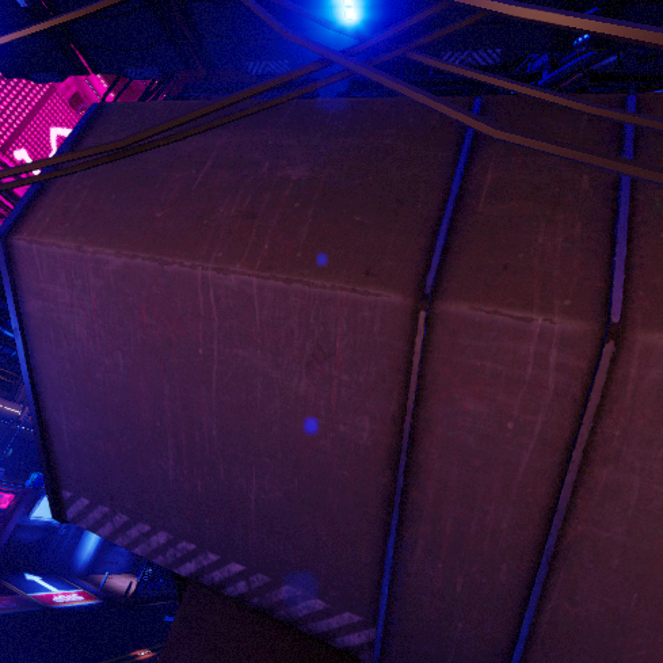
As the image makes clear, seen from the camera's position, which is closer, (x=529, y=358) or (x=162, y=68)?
(x=529, y=358)

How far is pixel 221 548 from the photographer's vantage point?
6000 millimetres

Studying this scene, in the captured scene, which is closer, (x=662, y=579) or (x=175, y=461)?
(x=662, y=579)

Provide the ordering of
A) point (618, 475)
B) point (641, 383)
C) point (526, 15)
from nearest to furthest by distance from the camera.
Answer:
point (526, 15)
point (641, 383)
point (618, 475)

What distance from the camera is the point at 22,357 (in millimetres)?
6333

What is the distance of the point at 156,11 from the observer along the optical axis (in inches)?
432

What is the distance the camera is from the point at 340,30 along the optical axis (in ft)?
6.94

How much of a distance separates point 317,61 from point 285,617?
656cm

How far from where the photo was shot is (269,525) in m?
5.50

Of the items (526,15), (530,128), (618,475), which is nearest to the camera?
(526,15)

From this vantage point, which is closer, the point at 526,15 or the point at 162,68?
the point at 526,15

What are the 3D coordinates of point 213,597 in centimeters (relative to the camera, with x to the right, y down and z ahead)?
(-174, 389, 630)

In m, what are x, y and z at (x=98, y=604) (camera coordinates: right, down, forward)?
(-14.44, 16.81, 26.28)

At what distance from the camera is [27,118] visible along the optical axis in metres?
26.6

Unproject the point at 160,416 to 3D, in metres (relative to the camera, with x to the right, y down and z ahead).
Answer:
(-2.27, 1.13, 5.66)

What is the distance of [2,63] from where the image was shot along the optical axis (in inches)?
573

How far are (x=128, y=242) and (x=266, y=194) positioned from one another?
5.86ft

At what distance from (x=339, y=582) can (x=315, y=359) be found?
9.56 ft

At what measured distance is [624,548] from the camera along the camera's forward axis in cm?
390

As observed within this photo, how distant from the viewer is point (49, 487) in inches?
281

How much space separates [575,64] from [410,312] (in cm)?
1169

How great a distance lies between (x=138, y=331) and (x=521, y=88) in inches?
194

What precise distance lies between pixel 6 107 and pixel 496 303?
3305 cm
